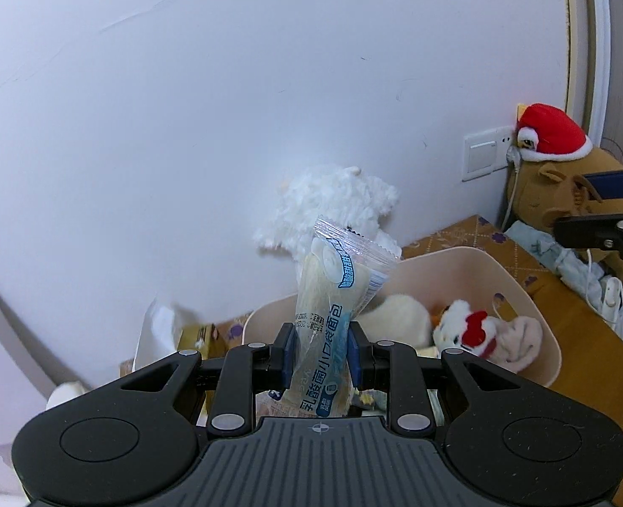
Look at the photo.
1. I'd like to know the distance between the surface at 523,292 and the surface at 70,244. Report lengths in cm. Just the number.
55.0
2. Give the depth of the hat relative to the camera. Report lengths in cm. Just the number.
40.9
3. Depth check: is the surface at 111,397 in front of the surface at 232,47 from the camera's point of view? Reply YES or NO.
YES
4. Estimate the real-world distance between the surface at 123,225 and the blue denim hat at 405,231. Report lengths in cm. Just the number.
Not visible
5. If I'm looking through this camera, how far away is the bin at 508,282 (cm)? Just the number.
30.8
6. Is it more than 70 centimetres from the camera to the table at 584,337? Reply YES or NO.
NO
